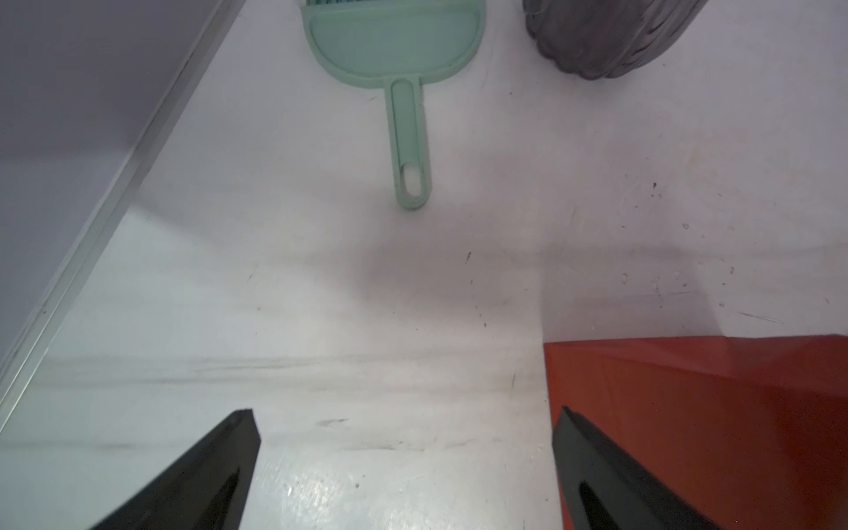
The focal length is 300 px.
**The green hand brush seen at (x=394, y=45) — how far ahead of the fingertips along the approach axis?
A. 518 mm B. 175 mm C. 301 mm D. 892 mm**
B

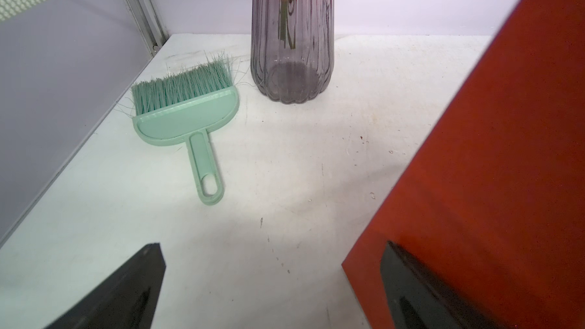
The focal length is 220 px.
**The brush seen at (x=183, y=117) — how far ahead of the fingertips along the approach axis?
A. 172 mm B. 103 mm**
A

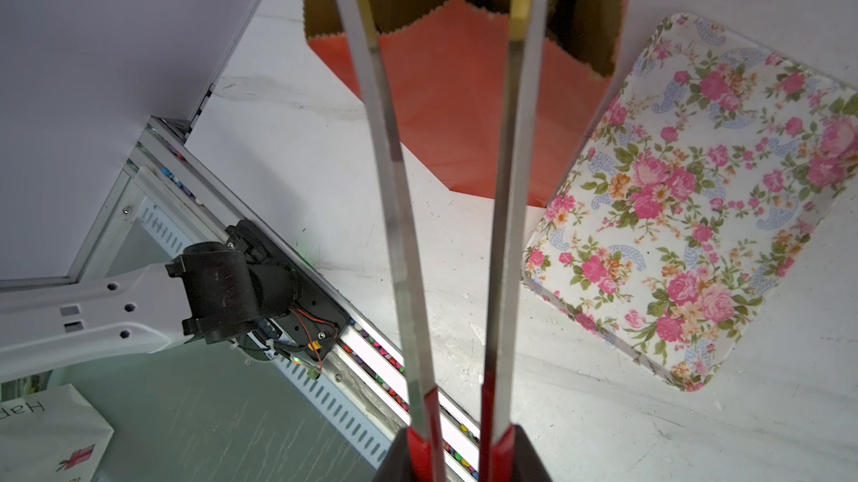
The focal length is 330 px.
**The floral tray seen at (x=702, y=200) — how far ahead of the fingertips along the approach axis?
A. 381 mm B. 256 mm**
B

